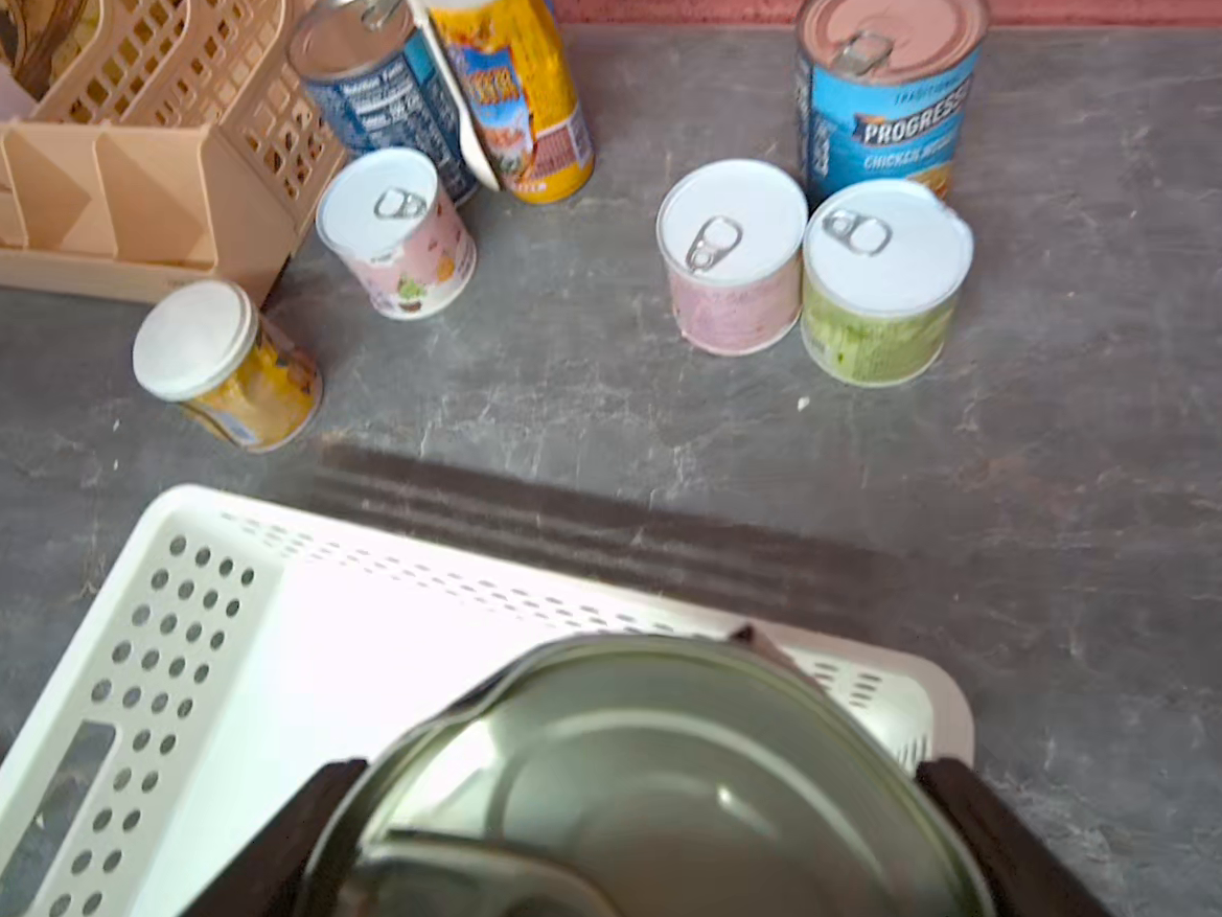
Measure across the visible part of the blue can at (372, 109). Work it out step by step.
Physical size ~ 6.9 cm
Endpoints: (333, 131), (437, 73)
Size in pixels = sqrt((437 - 333)**2 + (131 - 73)**2) = 119 px
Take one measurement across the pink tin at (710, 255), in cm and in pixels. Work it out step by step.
Physical size ~ 6.5 cm
Endpoints: (662, 252), (793, 261)
Size in pixels = sqrt((793 - 662)**2 + (261 - 252)**2) = 131 px
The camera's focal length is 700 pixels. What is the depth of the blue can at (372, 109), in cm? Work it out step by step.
Distance from the camera = focal length * physical size / size in pixels = 700 * 6.9 / 119 = 40.6 cm
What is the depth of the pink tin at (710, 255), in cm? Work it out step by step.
Distance from the camera = focal length * physical size / size in pixels = 700 * 6.5 / 131 = 34.7 cm
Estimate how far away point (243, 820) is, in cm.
32.3
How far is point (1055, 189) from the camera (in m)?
0.400
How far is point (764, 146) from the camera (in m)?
0.459
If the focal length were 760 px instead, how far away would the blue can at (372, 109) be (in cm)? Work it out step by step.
Distance from the camera = focal length * physical size / size in pixels = 760 * 6.9 / 119 = 44.1 cm
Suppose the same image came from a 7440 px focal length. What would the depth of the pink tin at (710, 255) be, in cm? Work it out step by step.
Distance from the camera = focal length * physical size / size in pixels = 7440 * 6.5 / 131 = 369.2 cm
